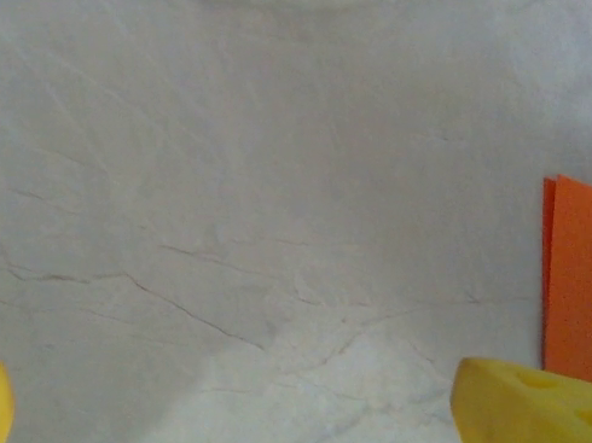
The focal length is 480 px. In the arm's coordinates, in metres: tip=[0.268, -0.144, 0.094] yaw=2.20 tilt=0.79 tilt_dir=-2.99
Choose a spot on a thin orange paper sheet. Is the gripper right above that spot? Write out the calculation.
Thin orange paper sheet: at (580, 238)
Spot straight below the gripper: (133, 358)
Gap right in the picture ≈ 0.246 m
Gap up in the picture ≈ 0.055 m
Picture right, in the arm's axes = (cos(yaw), sin(yaw)) = (cos(2.20), sin(2.20)) = (-0.589, 0.808)
Picture up, in the arm's axes = (-sin(yaw), cos(yaw)) = (-0.808, -0.589)
Move = gap right * picture right + gap up * picture up = 0.246 * (-0.589, 0.808) + 0.055 * (-0.808, -0.589) = (-0.189, 0.166) m
New position = tip + move = (0.268, -0.144) + (-0.189, 0.166) = (0.079, 0.022) m
Distance to move = sqrt((-0.189)^2 + 0.166^2) = 0.252 m
Lined up (within 0.02 m)? 0.252 >= 0.02, so no
